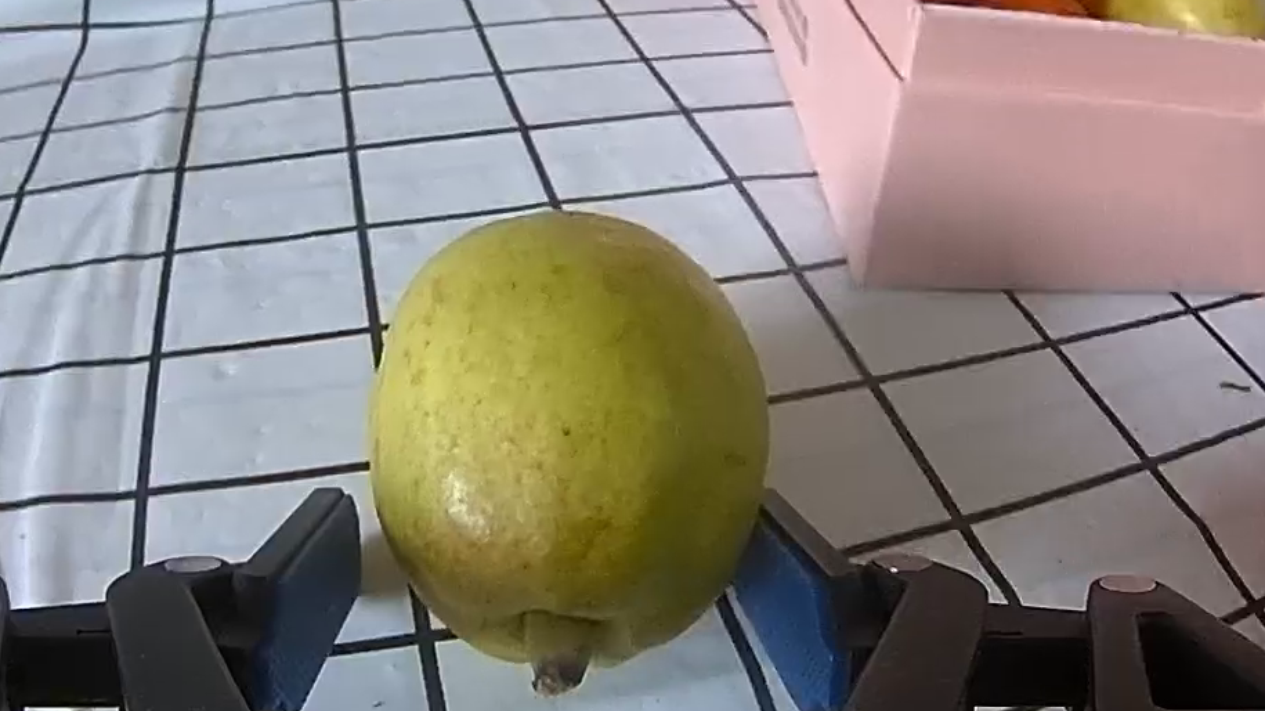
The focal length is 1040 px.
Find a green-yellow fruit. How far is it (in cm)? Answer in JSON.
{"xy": [571, 396], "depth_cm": 11.7}
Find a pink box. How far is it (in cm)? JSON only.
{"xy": [978, 147], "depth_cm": 20.5}
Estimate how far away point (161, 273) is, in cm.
23.4
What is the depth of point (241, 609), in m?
0.10
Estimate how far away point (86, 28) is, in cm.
35.0
